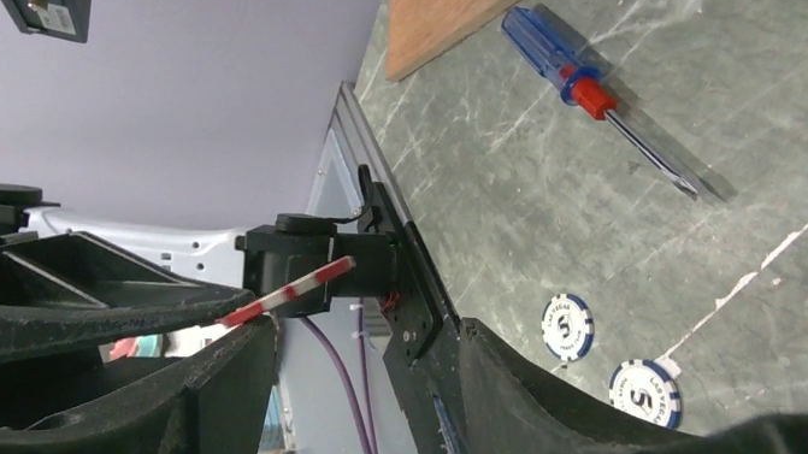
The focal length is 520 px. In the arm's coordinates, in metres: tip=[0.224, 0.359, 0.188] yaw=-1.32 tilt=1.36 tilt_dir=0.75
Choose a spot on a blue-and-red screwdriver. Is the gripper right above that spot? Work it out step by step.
Blue-and-red screwdriver: pixel (543, 48)
Where the gripper would land: (753, 332)
Offset right in the picture ≈ -0.087 m
Offset up in the picture ≈ 0.172 m
Picture right, in the arm's axes = (cos(yaw), sin(yaw)) = (cos(-1.32), sin(-1.32)) = (0.248, -0.969)
Picture up, in the arm's axes = (-sin(yaw), cos(yaw)) = (0.969, 0.248)
Move = offset right × picture right + offset up × picture up = -0.087 × (0.248, -0.969) + 0.172 × (0.969, 0.248) = (0.145, 0.127) m
Target = tip + move = (0.224, 0.359) + (0.145, 0.127) = (0.369, 0.486) m
Distance to move = √(0.145² + 0.127²) = 0.193 m
Lined up (within 0.02 m)? 0.193 ≥ 0.02, so no
